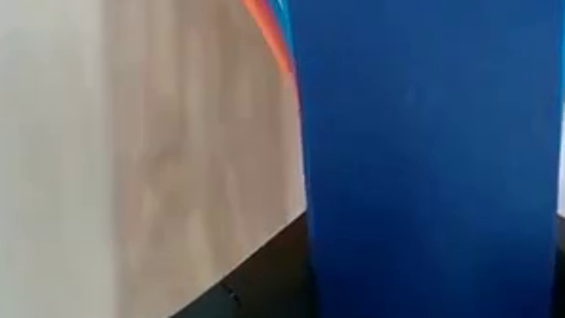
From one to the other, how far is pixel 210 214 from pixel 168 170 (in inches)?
0.63

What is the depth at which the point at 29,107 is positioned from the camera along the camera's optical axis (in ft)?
0.561

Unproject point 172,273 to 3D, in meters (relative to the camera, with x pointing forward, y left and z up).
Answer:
(0.169, 0.028, -0.030)

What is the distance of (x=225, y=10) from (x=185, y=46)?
1.4 cm

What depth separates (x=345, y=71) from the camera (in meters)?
0.072

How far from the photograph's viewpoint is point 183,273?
0.169 meters

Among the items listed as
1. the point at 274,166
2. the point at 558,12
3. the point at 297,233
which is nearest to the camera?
the point at 558,12

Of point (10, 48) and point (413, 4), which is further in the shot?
point (10, 48)

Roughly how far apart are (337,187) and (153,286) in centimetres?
10.6

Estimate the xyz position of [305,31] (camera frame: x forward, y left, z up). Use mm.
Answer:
(71, -3, 15)

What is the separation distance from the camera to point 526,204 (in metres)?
0.074

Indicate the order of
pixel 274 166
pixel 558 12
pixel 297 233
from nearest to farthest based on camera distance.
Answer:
1. pixel 558 12
2. pixel 297 233
3. pixel 274 166

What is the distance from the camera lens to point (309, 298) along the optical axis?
8.3 centimetres

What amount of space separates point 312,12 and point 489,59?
0.070 feet

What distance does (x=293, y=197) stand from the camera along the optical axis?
0.166 metres

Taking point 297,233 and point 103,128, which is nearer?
point 297,233

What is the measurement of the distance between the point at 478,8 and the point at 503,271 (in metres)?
0.033

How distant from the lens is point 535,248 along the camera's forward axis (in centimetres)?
7.5

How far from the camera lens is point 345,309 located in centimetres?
8.0

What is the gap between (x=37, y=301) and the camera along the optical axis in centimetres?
17.2

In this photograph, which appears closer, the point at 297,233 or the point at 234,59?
the point at 297,233

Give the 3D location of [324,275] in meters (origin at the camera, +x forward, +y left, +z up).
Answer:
(0.080, -0.006, -0.015)

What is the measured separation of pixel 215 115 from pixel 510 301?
10.6 cm
